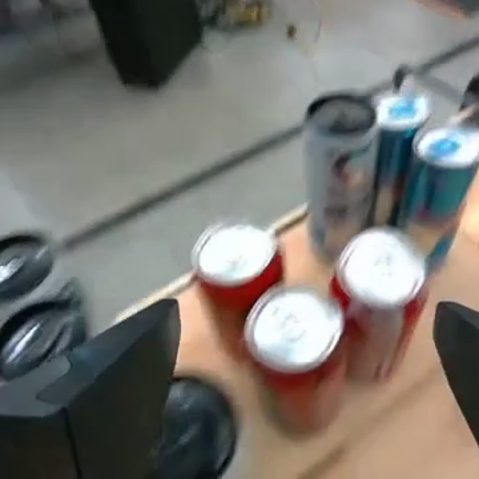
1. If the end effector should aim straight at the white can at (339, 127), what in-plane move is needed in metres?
Move the gripper 0.041 m right and 0.028 m up.
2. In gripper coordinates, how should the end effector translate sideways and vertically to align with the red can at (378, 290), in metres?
To line the gripper up with the red can at (378, 290) in its own frame, it should move 0.055 m right and 0.059 m down.
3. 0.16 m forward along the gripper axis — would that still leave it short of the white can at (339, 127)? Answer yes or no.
yes
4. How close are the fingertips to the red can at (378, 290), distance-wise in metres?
About 0.159 m.
